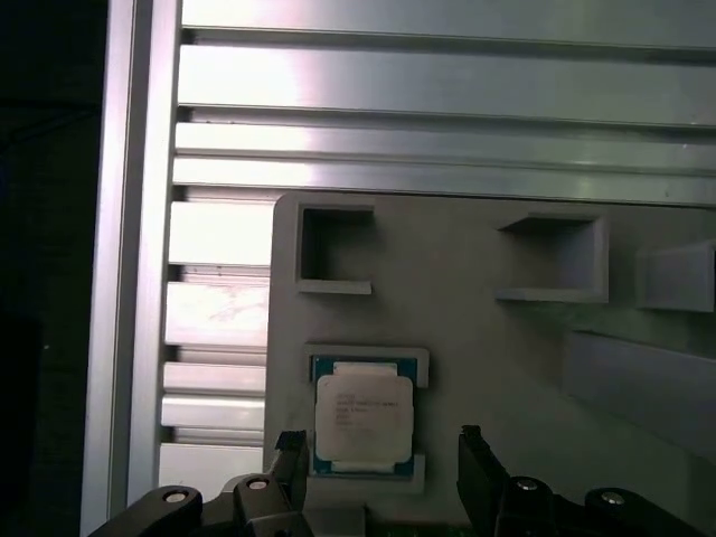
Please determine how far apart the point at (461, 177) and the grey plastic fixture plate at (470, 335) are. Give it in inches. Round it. 3
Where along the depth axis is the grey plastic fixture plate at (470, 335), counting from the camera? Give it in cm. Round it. 21
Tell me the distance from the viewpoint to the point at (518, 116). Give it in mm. 223
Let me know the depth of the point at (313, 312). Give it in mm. 213
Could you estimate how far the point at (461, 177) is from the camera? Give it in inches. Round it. 9
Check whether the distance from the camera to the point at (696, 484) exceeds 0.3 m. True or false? False.
